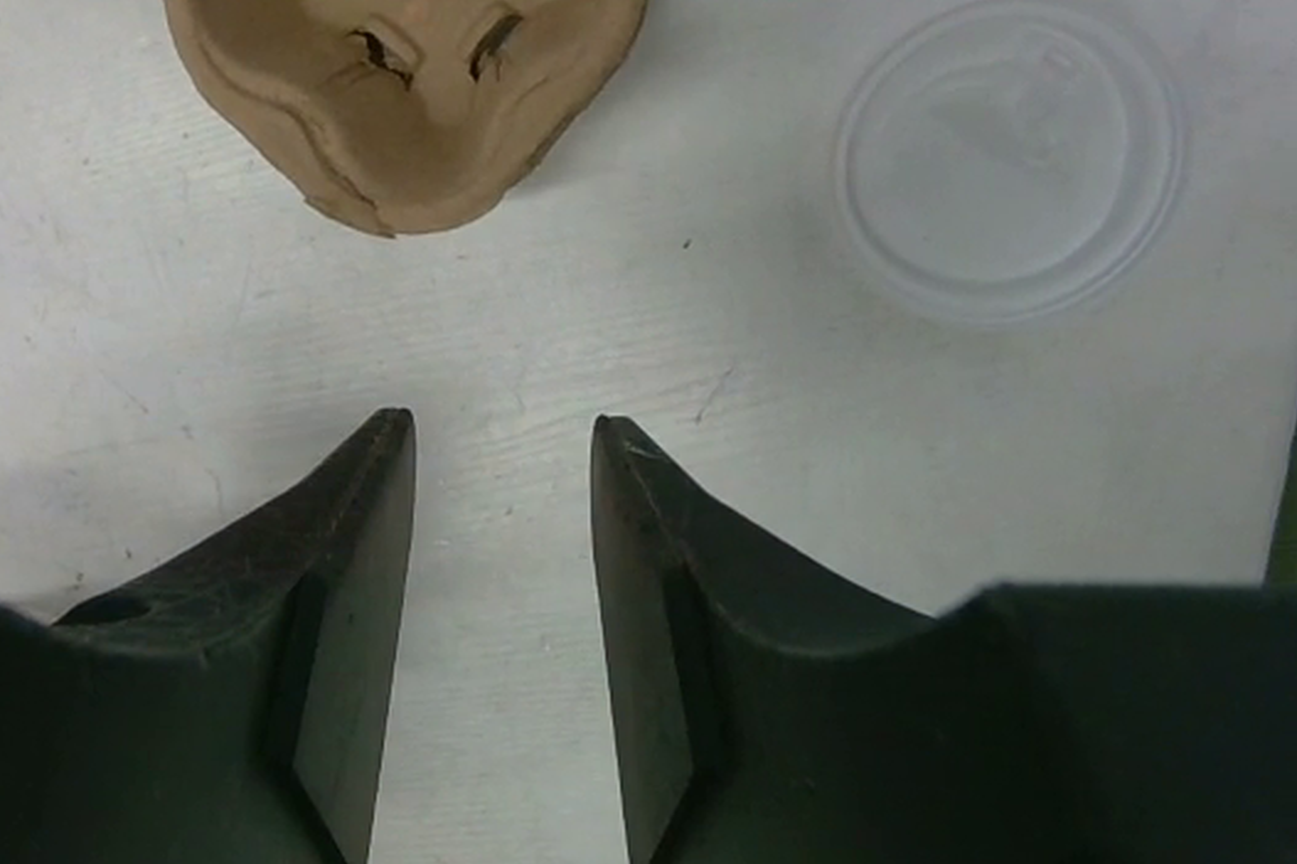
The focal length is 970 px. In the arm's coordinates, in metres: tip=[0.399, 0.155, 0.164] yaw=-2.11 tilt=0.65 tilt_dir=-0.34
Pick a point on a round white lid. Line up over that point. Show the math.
Round white lid: pixel (1010, 144)
Going straight down, the gripper lands at: (580, 260)
Offset right in the image: about 0.122 m
Offset up in the image: about 0.038 m
Image right, in the arm's axes = (cos(yaw), sin(yaw)) = (cos(-2.11), sin(-2.11)) = (-0.513, -0.858)
Image up, in the arm's axes = (-sin(yaw), cos(yaw)) = (0.858, -0.513)
Move = offset right * image right + offset up * image up = 0.122 * (-0.513, -0.858) + 0.038 * (0.858, -0.513) = (-0.030, -0.124) m
Target = tip + move = (0.399, 0.155) + (-0.030, -0.124) = (0.369, 0.031) m
Length of the move = sqrt((-0.030)^2 + (-0.124)^2) = 0.128 m
Already lined up (within 0.02 m)? 0.128 >= 0.02, so no
